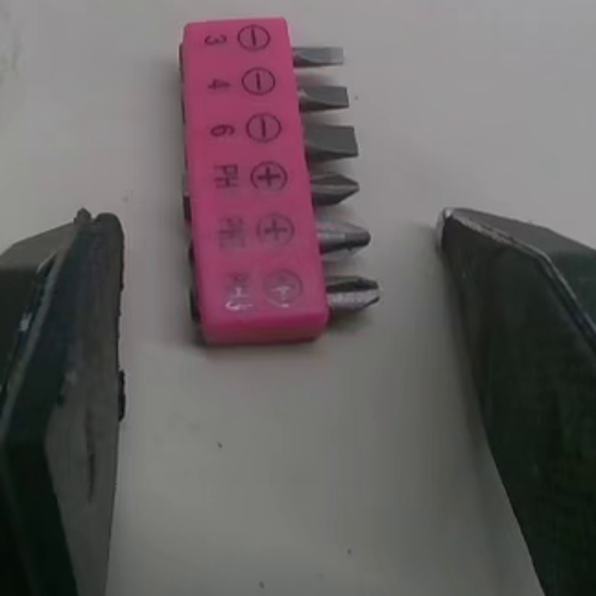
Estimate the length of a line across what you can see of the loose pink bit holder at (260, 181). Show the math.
Real span ≈ 2.3 cm
Edge pixels: (185, 187), (341, 175)
Span in pixels = √((341 − 185)² + (187 − 175)²) = 156 px
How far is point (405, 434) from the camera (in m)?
0.09
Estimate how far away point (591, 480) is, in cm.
6.2
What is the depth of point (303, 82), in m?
0.11
